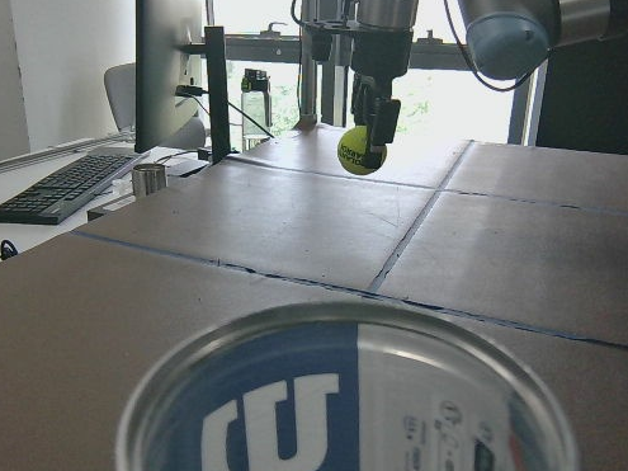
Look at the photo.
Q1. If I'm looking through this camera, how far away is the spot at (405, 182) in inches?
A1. about 39.2 inches

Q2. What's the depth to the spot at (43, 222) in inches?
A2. about 41.3 inches

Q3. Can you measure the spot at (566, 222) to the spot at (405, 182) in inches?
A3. about 10.6 inches

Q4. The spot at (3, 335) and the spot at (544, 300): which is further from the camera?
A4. the spot at (544, 300)

